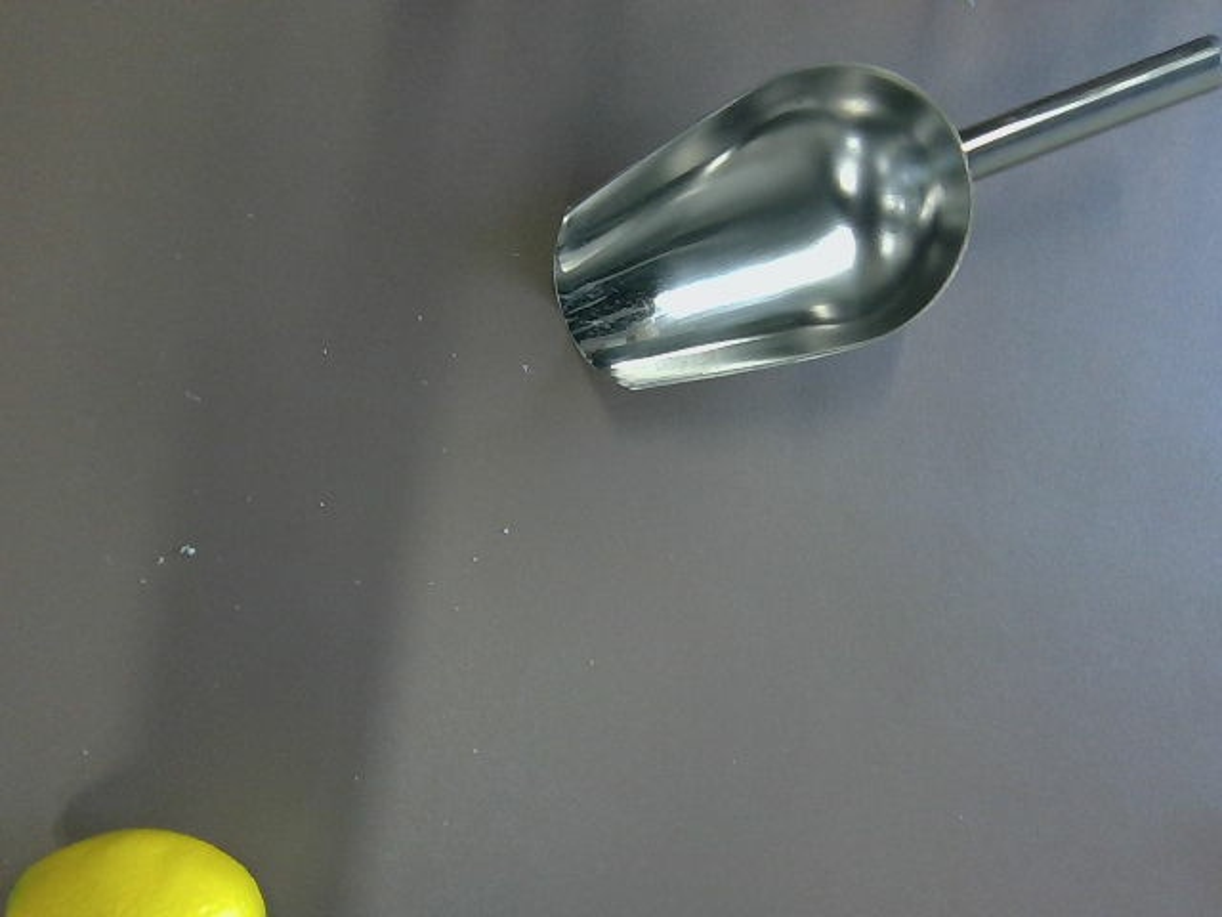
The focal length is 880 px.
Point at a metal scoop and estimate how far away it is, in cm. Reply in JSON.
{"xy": [764, 222], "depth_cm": 31.9}
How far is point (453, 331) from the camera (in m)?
0.338
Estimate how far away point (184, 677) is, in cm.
33.7
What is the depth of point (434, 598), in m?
0.342
